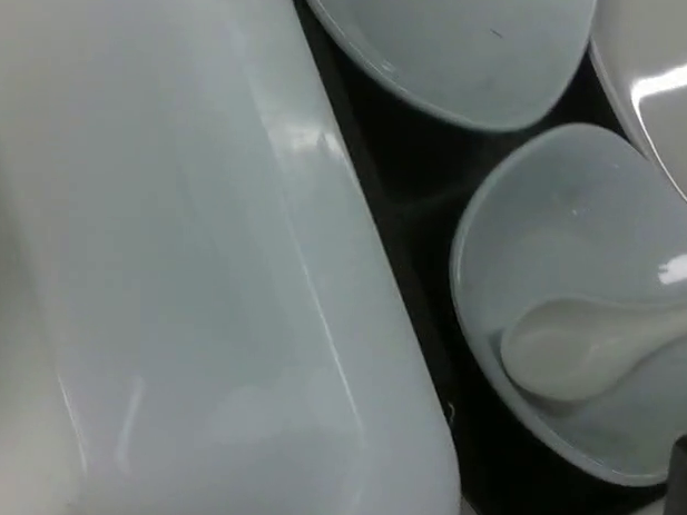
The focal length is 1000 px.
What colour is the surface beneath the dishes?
The surface beneath the dishes is black.
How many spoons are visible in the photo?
There is one spoon visible in the photo.
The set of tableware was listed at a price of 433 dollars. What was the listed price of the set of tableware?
The listed price of the set of tableware was 433 dollars.
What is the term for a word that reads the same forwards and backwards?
Such a word is called a palindrome.
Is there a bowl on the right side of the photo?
Yes, there is.
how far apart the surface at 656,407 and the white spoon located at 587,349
about 3.3 centimetres
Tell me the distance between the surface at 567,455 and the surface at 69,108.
about 20.0 centimetres
